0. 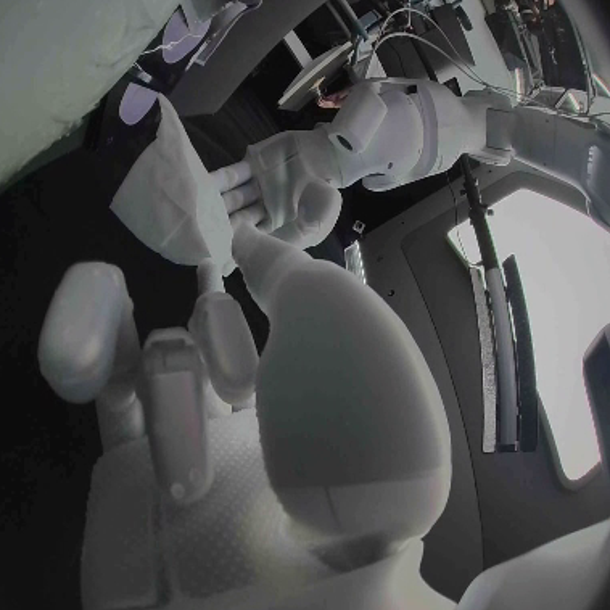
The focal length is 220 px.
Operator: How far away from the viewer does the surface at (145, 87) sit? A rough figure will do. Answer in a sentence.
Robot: The surface at (145, 87) sits about 18 centimetres away.
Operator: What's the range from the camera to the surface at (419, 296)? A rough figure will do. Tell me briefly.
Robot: Looks like 177 centimetres.
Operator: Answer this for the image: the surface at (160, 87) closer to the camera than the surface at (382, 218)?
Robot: Yes
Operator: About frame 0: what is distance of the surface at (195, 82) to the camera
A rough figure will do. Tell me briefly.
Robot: 29 centimetres, roughly.
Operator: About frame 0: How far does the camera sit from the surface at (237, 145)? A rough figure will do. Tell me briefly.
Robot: Roughly 125 centimetres.
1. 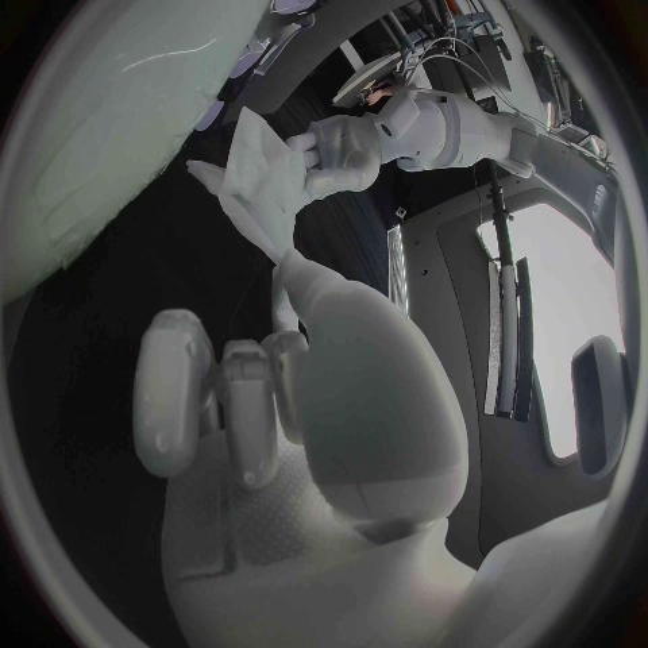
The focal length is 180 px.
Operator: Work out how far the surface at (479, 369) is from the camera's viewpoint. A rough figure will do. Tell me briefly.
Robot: Somewhere near 100 centimetres.
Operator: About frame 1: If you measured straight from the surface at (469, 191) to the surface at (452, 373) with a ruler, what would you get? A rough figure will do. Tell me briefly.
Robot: Looks like 227 centimetres.
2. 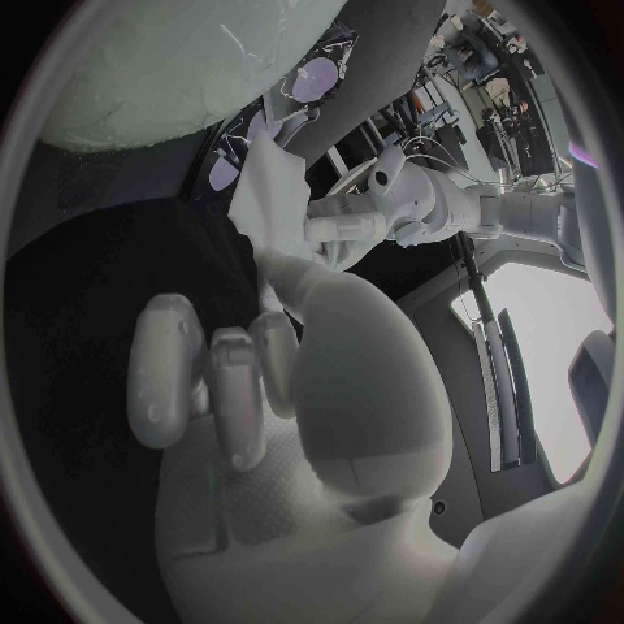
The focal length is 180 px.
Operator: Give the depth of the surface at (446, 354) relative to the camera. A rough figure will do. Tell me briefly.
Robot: Depth: 139 centimetres.
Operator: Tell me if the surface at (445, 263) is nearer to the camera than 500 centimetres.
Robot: Yes
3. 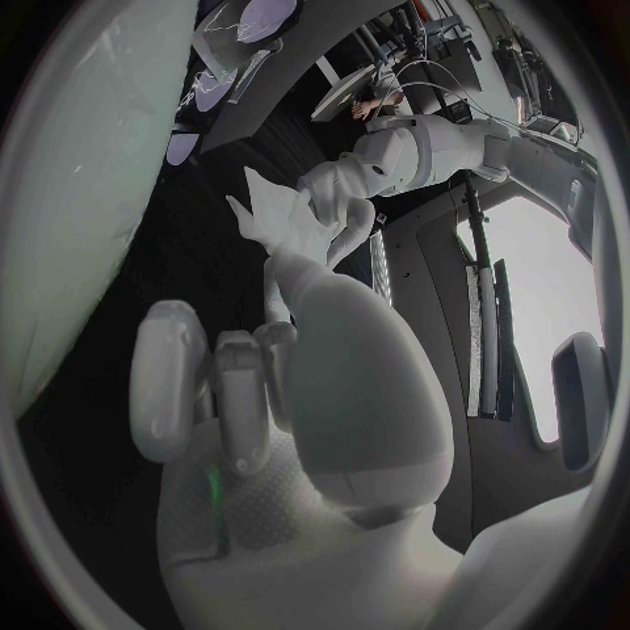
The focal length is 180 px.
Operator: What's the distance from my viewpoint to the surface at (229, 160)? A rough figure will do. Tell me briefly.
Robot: About 73 centimetres.
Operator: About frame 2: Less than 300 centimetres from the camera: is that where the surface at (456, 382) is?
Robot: Yes
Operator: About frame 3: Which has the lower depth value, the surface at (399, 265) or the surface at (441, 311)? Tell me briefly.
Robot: Going with the surface at (441, 311).
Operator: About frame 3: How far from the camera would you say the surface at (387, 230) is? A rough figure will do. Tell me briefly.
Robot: Estimated at 251 centimetres.
